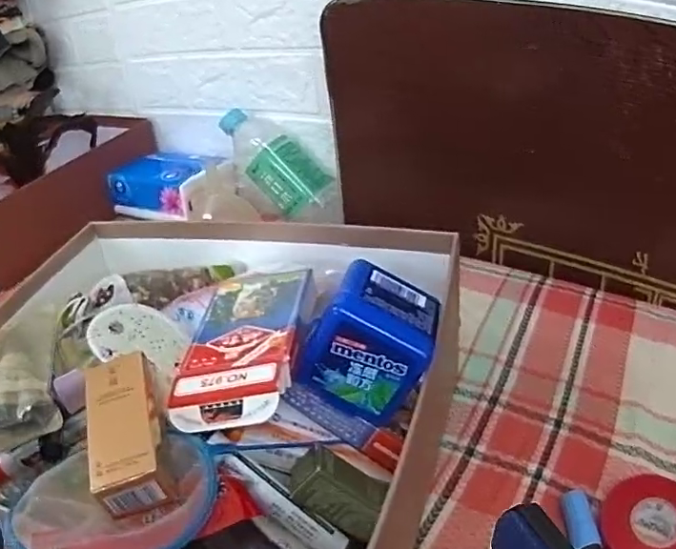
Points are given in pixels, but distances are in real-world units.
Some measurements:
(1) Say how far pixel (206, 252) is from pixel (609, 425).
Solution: Roughly 32.1 cm.
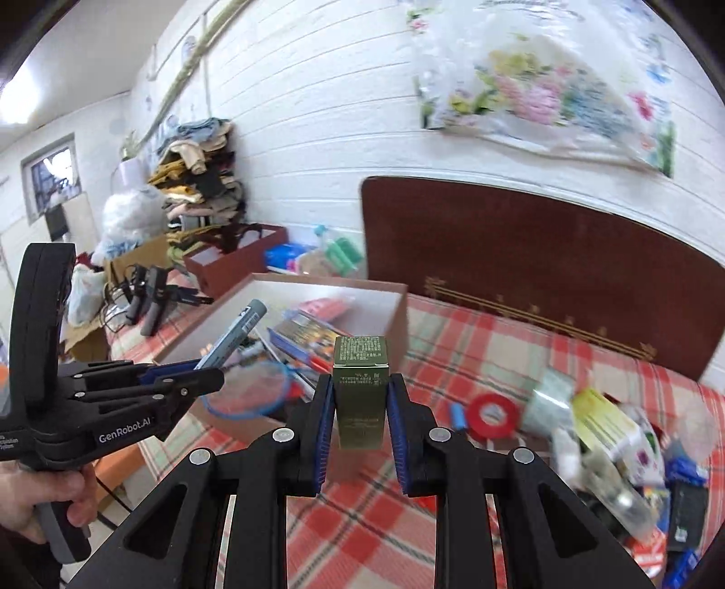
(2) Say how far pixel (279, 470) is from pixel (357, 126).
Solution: Roughly 61.2 cm.
